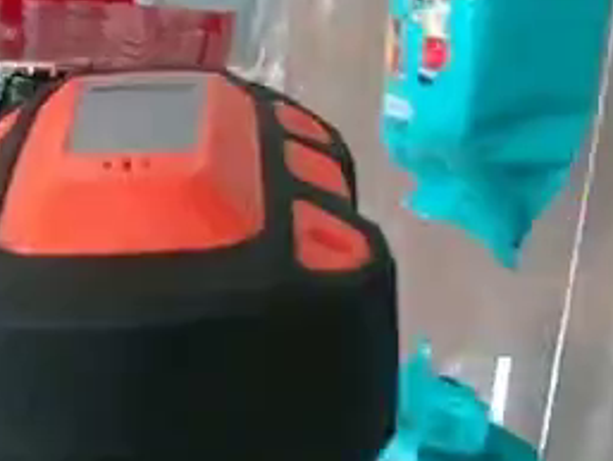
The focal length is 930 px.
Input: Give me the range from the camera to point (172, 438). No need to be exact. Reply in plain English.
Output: The depth is 81 millimeters.
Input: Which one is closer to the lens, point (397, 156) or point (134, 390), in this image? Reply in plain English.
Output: That's point (134, 390).
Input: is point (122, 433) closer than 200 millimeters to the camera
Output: Yes
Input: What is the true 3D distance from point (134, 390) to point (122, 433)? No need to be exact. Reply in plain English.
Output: I get 4 millimeters.
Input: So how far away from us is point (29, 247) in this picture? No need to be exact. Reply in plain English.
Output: 89 millimeters or so.
